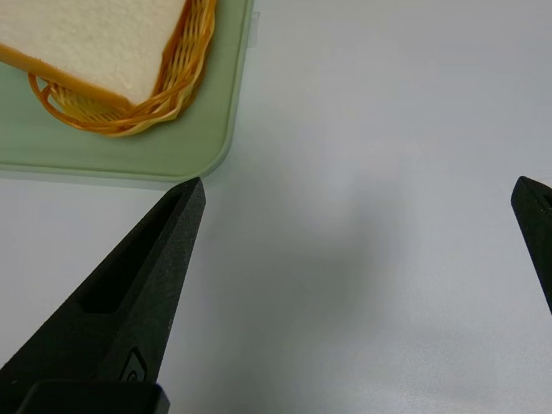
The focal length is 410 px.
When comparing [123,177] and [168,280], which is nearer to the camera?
[168,280]

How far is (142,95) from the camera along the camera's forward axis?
0.24 m

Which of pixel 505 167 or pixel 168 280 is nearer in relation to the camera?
pixel 168 280

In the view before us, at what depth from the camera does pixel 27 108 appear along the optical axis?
1.007 ft

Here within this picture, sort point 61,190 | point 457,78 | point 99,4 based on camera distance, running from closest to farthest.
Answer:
point 99,4
point 457,78
point 61,190

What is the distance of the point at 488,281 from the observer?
0.23 m

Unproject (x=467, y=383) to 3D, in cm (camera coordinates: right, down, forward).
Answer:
(10.9, 10.1, 21.9)

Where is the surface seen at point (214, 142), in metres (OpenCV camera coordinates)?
(-0.040, -0.043, 0.277)

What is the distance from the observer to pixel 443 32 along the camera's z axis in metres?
0.27

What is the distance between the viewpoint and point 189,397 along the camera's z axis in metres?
0.24

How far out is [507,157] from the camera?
0.25 meters

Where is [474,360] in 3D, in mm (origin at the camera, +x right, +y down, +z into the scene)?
(115, 89, 221)

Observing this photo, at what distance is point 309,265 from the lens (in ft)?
0.82

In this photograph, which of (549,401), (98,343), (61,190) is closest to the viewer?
(98,343)

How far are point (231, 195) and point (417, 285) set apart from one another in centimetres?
13.1

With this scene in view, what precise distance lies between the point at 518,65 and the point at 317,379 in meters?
0.24

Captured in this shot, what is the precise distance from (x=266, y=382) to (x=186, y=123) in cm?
17.4

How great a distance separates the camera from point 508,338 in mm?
220

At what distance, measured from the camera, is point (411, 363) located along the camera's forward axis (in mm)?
226

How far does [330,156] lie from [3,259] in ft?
0.73

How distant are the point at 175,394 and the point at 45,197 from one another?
0.16 metres

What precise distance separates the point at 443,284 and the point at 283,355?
0.343 ft

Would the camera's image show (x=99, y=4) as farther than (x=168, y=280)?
Yes
